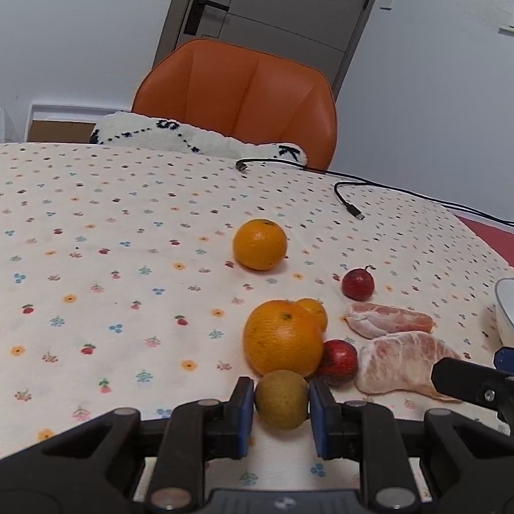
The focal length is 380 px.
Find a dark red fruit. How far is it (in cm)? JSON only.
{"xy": [339, 361], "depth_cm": 19.8}
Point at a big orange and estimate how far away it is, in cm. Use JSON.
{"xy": [284, 338], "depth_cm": 18.4}
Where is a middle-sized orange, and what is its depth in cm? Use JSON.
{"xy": [260, 244], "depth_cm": 26.5}
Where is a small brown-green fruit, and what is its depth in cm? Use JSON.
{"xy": [283, 400], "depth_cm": 15.0}
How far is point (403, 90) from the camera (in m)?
1.330
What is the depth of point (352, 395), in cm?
20.9
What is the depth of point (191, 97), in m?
0.799
